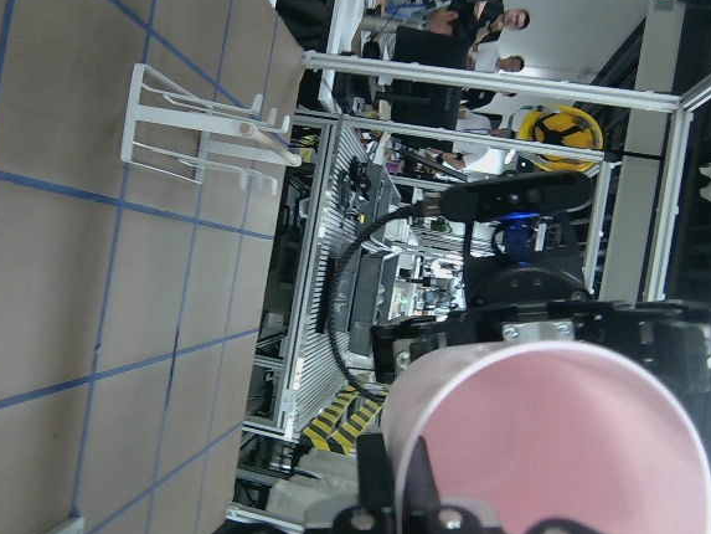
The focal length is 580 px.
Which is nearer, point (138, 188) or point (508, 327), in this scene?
point (508, 327)

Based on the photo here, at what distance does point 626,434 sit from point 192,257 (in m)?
0.948

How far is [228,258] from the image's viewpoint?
1213 mm

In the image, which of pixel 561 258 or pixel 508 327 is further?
pixel 561 258

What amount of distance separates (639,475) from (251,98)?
112.0cm

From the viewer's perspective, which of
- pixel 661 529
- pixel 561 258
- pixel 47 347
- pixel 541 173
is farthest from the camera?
pixel 47 347

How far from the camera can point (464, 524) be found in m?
0.112

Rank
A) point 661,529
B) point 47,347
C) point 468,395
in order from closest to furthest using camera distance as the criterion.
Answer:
point 661,529, point 468,395, point 47,347

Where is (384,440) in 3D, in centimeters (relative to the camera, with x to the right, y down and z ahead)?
(0.8, 4.8, 15.9)

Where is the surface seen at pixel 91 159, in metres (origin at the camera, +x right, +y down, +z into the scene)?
(-0.324, -0.132, 0.699)

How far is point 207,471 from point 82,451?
57.1cm

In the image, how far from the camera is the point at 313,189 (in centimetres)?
201.1

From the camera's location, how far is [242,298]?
133.7cm

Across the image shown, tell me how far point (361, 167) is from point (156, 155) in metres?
1.571

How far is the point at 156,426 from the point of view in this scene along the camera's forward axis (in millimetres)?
1009

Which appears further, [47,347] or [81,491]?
[81,491]

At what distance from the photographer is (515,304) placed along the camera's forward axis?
29.8cm

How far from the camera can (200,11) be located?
0.902 metres

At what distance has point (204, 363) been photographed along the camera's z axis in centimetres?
117.9

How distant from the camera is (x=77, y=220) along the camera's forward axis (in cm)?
69.3

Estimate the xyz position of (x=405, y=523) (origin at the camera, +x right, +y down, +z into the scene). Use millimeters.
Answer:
(10, 54, 121)

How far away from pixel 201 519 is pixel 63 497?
0.638 meters

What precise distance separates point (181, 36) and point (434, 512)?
88.6 centimetres
